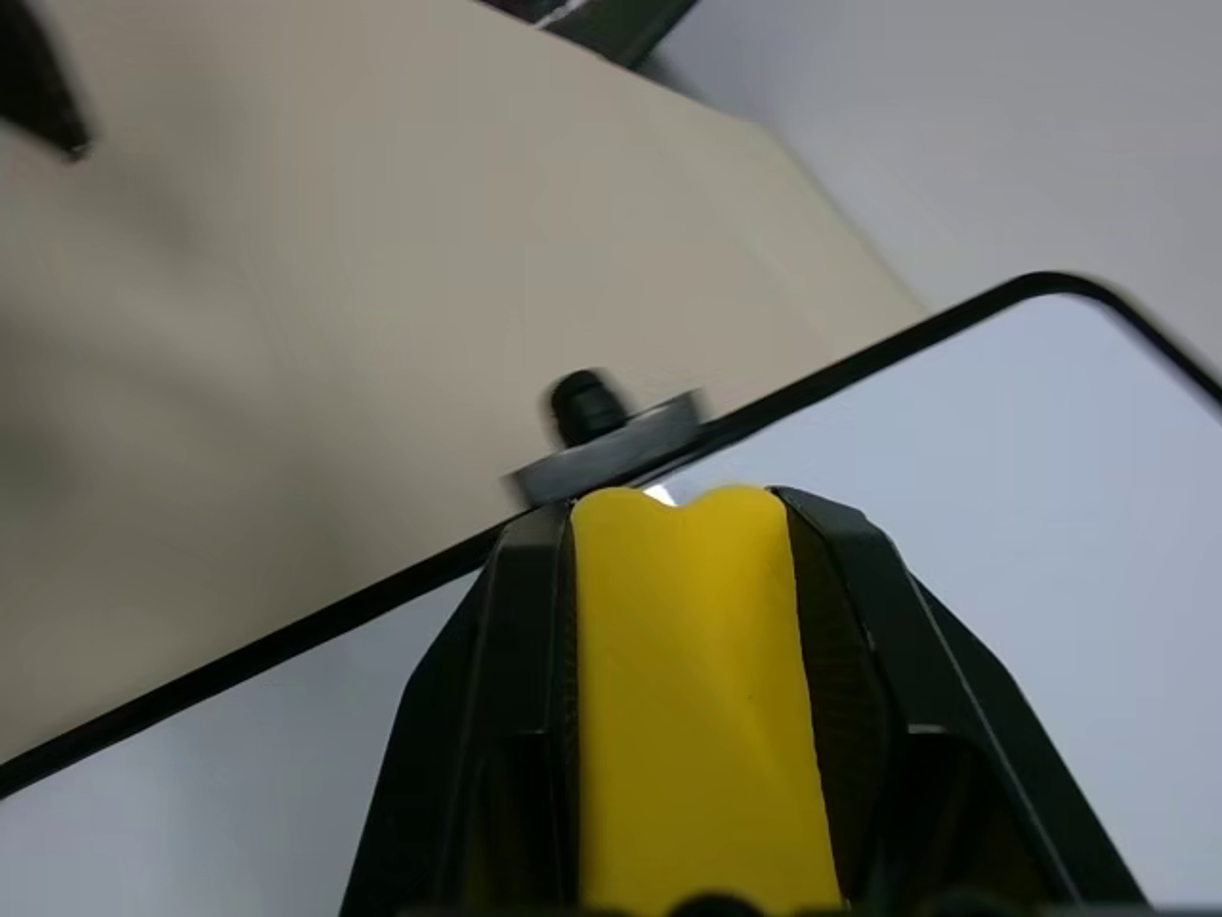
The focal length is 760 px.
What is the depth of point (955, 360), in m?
0.13
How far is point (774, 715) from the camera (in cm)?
8.2
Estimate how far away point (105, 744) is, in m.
0.11
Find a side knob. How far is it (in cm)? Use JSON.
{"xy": [587, 400], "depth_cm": 13.1}
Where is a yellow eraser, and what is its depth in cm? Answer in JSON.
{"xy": [697, 709], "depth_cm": 8.1}
